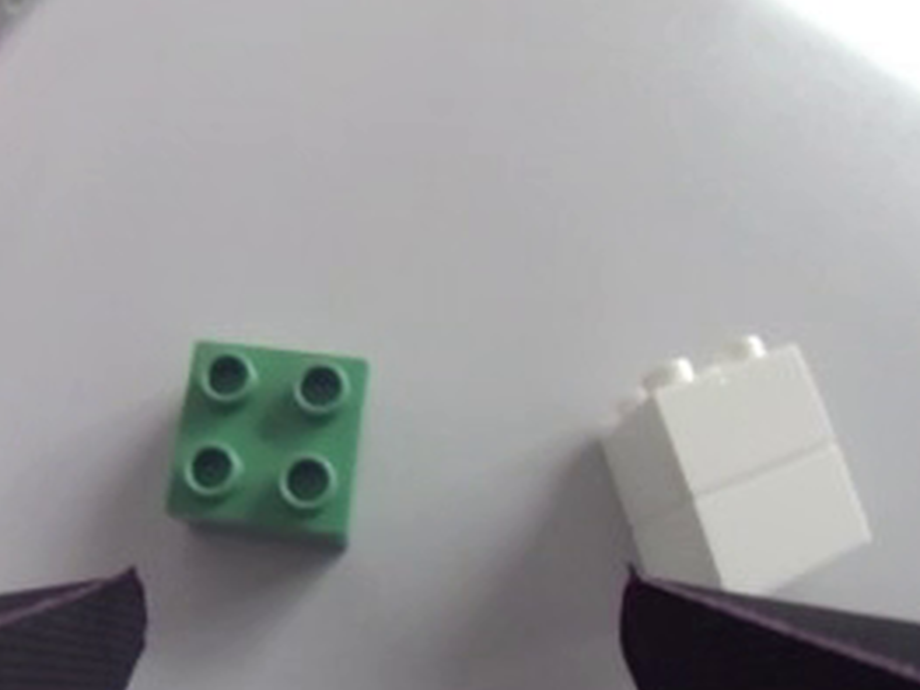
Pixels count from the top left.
Question: Find the distance between the table at x=449, y=134 and the camera. Give it in centimeters. Round it.
Answer: approx. 17 cm

Question: What's the range from the camera to the white brick at x=736, y=474 in centimeters? Round it.
Answer: approx. 12 cm

Question: Depth of the green brick at x=267, y=446 from the viewer in centimeters? Round it.
Answer: approx. 13 cm

Question: To pick up the green brick at x=267, y=446, how wide is it across in centimeters? Round it.
Answer: approx. 3 cm

Question: What distance separates the white brick at x=736, y=474 from the table at x=449, y=134 in centimeters? Round it.
Answer: approx. 10 cm

